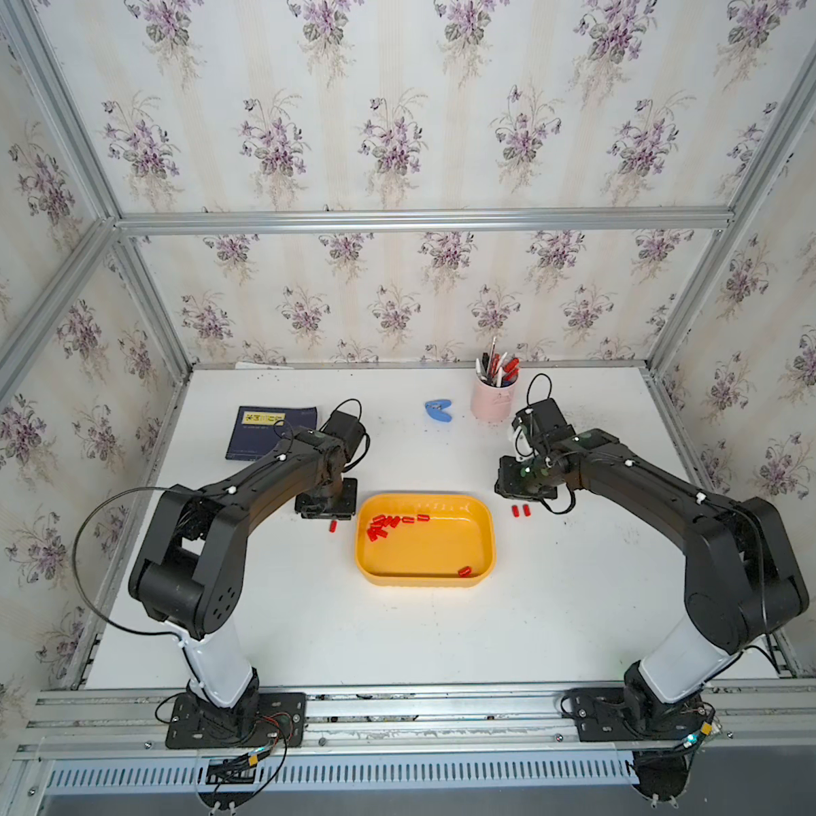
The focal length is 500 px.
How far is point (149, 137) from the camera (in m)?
0.86
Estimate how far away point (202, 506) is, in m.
0.52
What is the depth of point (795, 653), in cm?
85.6
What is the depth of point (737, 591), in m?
0.46
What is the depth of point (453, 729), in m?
0.74
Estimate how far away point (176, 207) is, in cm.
95.6
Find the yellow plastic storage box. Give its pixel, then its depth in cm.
(403, 541), 93.2 cm
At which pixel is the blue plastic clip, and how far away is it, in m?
(436, 408), 1.124 m
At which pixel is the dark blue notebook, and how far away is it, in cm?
(258, 432), 107.8 cm
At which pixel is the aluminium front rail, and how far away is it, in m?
(753, 717), 0.758 m
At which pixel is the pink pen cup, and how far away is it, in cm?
(489, 404), 106.8 cm
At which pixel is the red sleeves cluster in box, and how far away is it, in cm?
(377, 530), 94.5 cm
